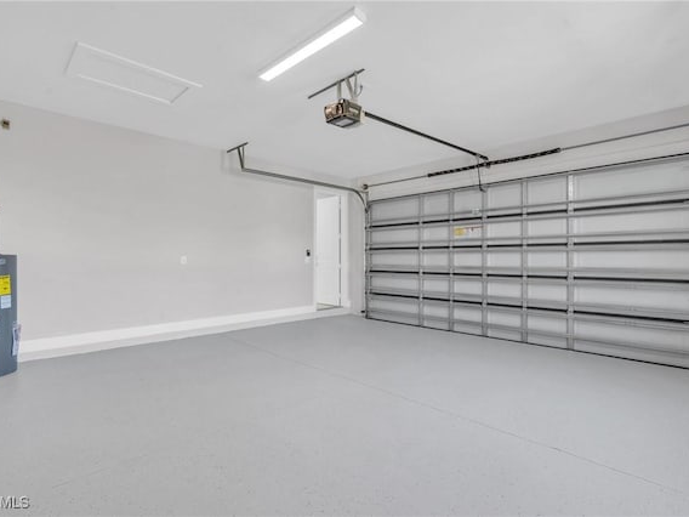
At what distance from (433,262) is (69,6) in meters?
5.27

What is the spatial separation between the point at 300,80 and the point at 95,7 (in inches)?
62.0

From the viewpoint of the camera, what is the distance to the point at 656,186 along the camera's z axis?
4121 mm

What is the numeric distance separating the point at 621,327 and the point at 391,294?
131 inches

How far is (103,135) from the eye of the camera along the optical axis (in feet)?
14.2

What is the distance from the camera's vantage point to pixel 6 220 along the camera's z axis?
3.68m

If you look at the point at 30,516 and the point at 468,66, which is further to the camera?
the point at 468,66

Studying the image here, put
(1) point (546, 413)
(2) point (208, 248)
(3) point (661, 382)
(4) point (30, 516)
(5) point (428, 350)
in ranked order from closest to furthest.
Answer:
(4) point (30, 516), (1) point (546, 413), (3) point (661, 382), (5) point (428, 350), (2) point (208, 248)

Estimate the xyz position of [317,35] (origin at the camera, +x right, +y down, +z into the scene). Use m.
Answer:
(-0.20, -1.63, 2.63)

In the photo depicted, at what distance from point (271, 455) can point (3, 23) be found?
3.45 metres

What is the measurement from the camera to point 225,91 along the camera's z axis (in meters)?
3.53

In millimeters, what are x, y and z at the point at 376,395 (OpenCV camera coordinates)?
(260, 1127, 2980)

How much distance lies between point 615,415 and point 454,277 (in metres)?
3.20

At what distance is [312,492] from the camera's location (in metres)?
1.73

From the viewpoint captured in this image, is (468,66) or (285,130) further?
(285,130)

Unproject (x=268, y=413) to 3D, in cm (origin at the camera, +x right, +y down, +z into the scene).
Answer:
(-55, 112, 259)

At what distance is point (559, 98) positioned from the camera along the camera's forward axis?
376 cm

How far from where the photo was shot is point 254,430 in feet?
7.63

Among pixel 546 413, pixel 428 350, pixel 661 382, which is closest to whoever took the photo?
pixel 546 413

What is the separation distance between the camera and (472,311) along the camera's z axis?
5589 mm

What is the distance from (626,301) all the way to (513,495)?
11.9 ft

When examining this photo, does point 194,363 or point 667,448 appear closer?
point 667,448

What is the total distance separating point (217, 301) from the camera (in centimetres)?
546
